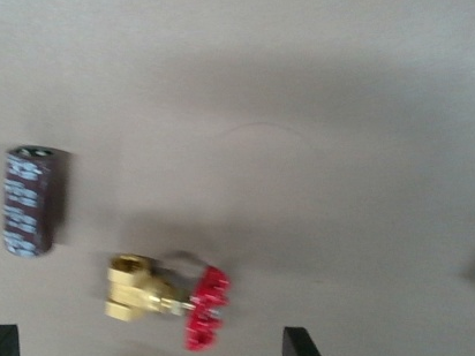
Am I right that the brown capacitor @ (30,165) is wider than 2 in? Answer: no
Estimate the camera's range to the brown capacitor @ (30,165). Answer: The brown capacitor @ (30,165) sits 248 mm from the camera.
